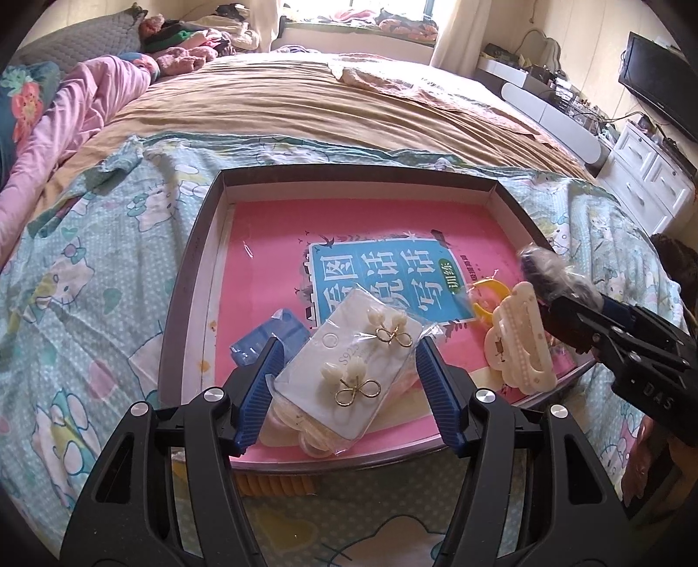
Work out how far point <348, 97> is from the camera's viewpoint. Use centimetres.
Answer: 50.7
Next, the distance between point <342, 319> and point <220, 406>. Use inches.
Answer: 2.6
